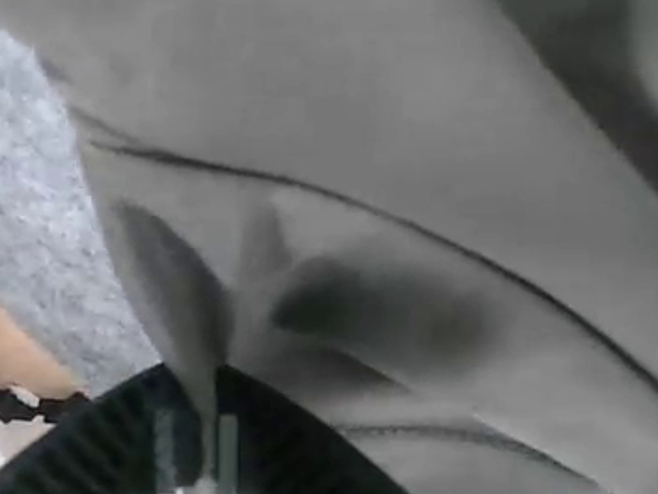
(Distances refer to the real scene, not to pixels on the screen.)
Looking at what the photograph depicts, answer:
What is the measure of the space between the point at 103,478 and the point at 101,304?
81 millimetres

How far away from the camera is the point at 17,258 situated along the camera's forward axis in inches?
6.96

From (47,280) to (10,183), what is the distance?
26mm

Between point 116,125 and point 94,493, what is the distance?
57 mm

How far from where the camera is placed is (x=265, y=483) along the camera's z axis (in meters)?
0.10

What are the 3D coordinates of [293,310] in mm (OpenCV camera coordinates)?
(-6, 11, 139)

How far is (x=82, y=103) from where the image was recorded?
127mm

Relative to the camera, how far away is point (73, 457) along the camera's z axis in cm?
10.3

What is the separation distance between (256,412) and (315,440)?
12 millimetres

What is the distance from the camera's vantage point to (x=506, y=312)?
0.422 feet

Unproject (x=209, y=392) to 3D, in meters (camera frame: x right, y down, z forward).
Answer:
(-0.019, 0.023, 0.129)

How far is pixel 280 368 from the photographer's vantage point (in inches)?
5.63

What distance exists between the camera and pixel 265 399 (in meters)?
0.12

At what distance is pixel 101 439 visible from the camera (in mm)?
108

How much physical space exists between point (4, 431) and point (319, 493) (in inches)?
4.87

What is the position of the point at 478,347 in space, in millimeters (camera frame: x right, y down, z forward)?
(23, 15, 131)

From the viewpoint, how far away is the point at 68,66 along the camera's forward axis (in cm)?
12.2

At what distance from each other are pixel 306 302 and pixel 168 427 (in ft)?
0.11
